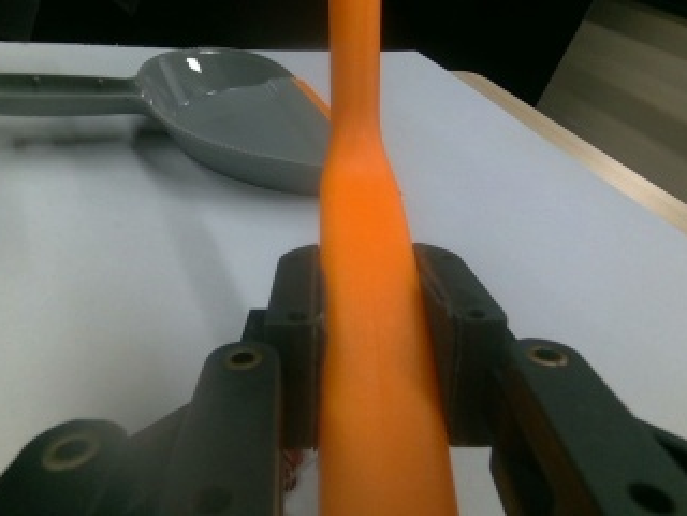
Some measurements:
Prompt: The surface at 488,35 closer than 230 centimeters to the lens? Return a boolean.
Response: True

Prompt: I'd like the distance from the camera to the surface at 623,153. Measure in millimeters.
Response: ~1358 millimeters.

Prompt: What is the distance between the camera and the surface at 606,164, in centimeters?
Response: ~45 centimeters.

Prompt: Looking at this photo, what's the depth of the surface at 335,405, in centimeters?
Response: ~8 centimeters.

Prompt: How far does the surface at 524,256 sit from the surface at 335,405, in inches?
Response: ~9 inches.

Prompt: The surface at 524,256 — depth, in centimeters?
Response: ~28 centimeters.

